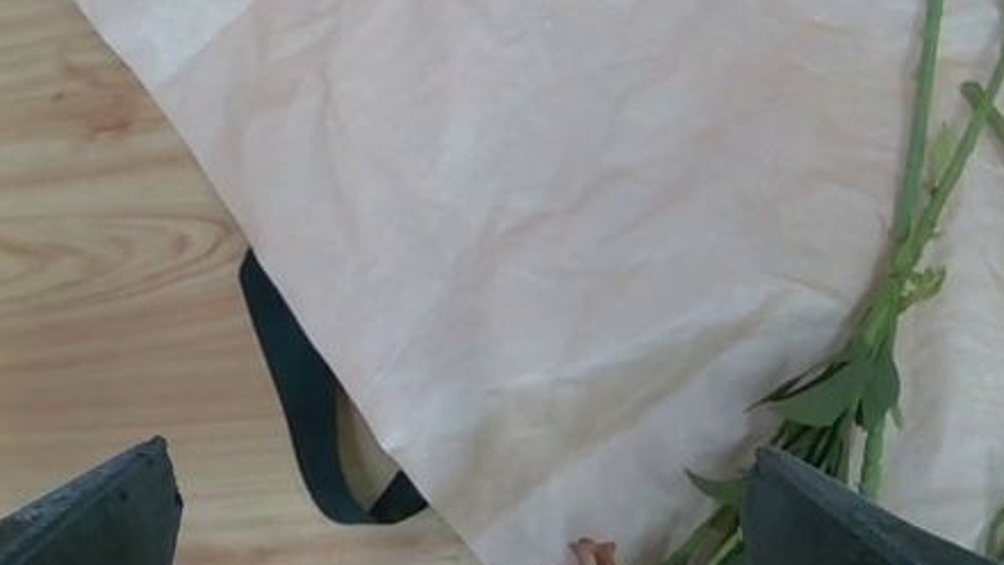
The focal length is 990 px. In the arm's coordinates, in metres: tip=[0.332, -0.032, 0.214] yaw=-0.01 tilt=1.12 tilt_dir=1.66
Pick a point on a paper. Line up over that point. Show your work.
Paper: pixel (508, 26)
Spot straight below the gripper: (562, 525)
Error right in the image ~ -0.018 m
Error up in the image ~ 0.182 m
Image right, in the arm's axes = (cos(yaw), sin(yaw)) = (cos(-0.01), sin(-0.01)) = (1.000, -0.010)
Image up, in the arm's axes = (-sin(yaw), cos(yaw)) = (0.010, 1.000)
Move = error right * image right + error up * image up = -0.018 * (1.000, -0.010) + 0.182 * (0.010, 1.000) = (-0.016, 0.182) m
New position = tip + move = (0.332, -0.032) + (-0.016, 0.182) = (0.316, 0.150) m
Length of the move = sqrt((-0.016)**2 + 0.182**2) = 0.183 m
Lined up already (within 0.02 m)? 0.183 >= 0.02, so no
